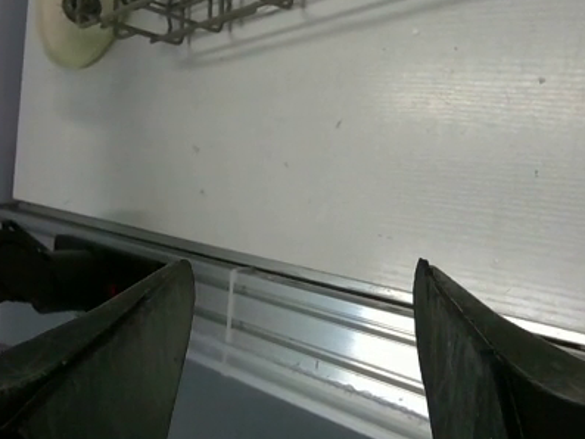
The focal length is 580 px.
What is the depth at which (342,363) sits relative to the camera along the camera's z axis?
0.41 meters

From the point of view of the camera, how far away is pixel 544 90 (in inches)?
12.58

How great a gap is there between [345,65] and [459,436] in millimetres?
352

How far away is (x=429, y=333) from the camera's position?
0.12 meters

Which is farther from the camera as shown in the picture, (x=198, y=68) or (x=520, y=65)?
(x=198, y=68)

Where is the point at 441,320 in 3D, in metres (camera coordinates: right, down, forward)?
(0.028, 0.019, 0.109)

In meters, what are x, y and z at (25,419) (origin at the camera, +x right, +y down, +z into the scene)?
(-0.031, 0.023, 0.070)

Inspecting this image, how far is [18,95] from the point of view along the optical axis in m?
0.83

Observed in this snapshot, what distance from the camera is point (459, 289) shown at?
12.2cm

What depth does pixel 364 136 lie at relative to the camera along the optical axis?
0.40 meters

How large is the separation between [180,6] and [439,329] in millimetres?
498

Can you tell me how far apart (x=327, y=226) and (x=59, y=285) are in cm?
29.2

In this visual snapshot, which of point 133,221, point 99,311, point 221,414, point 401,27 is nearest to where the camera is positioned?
point 99,311

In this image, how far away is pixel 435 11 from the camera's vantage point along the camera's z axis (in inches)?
14.45

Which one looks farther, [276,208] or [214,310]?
[214,310]

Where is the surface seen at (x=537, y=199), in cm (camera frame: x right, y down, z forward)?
(13.9, -1.1, 32.2)

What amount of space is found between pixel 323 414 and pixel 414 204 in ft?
0.56

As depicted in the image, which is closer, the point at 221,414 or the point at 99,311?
the point at 99,311

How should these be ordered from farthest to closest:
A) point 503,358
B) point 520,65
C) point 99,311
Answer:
point 520,65, point 99,311, point 503,358

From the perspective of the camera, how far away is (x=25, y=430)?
70mm

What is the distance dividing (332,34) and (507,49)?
0.454ft

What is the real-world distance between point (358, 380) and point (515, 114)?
207mm

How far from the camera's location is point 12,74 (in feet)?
2.69
